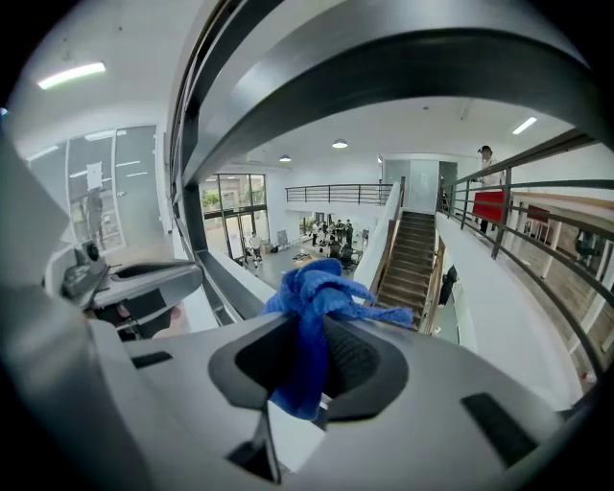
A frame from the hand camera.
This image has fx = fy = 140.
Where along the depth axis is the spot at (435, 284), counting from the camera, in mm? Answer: Somewhere near 2740 millimetres.
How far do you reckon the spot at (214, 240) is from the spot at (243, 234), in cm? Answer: That's roughly 161.1 centimetres.
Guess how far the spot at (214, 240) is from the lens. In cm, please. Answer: It's roughly 649.5 centimetres from the lens.
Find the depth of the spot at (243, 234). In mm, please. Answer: Its depth is about 7671 millimetres.
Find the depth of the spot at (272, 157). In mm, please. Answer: The spot at (272, 157) sits about 7007 millimetres away.
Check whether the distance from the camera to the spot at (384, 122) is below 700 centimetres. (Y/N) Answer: Y
